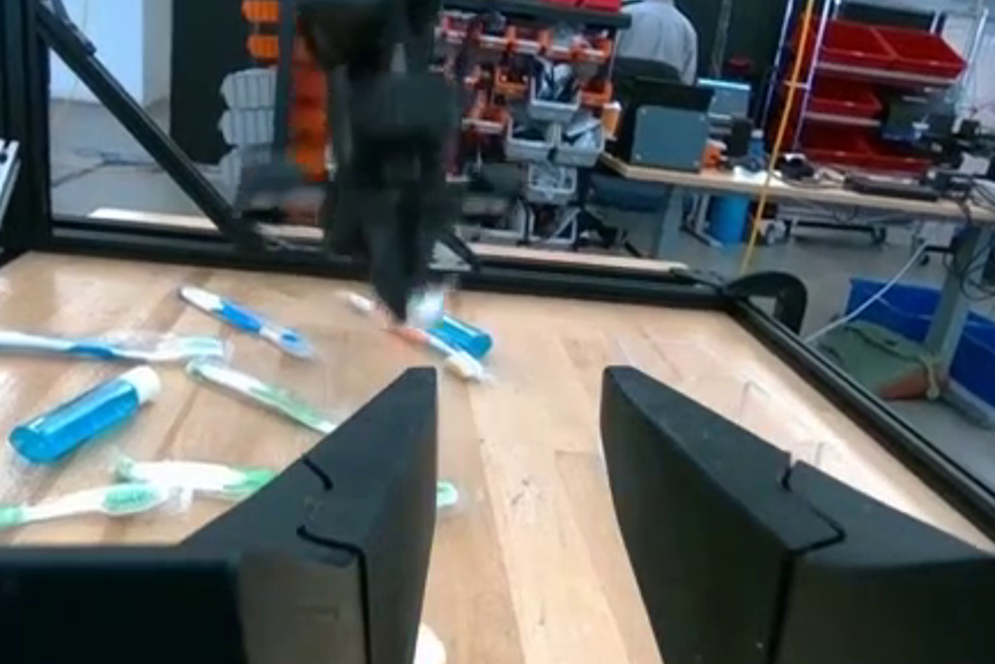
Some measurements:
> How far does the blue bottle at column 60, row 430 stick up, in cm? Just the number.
1.9
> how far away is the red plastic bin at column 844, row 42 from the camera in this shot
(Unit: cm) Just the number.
438.3
